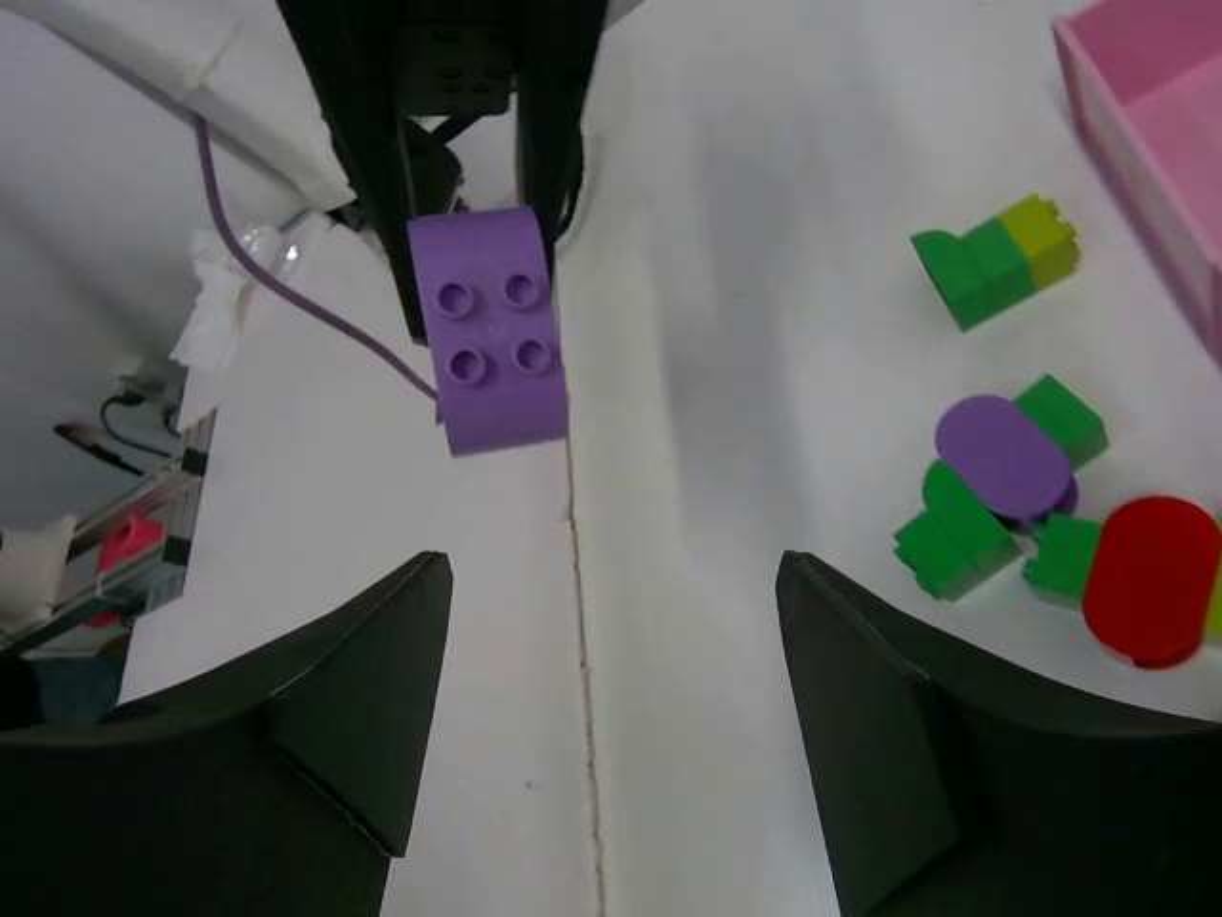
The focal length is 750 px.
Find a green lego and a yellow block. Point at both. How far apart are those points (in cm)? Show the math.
Green lego: pixel (1066, 539), depth ≈ 29.8 cm
Yellow block: pixel (1033, 220), depth ≈ 35.1 cm
Offset across the image ≈ 14.6 cm
Depth offset = 35.1 − 29.8 = 5.3 cm
Total distance = √(offset across the image² + depth offset²) = √(14.6² + 5.3²) = 15.5 cm
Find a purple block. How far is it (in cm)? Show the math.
Pixel: (482, 262)
Opposite edges: (471, 215), (514, 446)
Span in the image = √((514 − 471)² + (446 − 215)²) = 235 px
Real span ≈ 5.9 cm
Distance from the camera = focal length × real span / span in the image = 750 × 5.9 / 235 = 18.8 cm
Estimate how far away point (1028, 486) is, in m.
0.31
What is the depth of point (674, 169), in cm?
56.1
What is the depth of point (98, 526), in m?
0.92
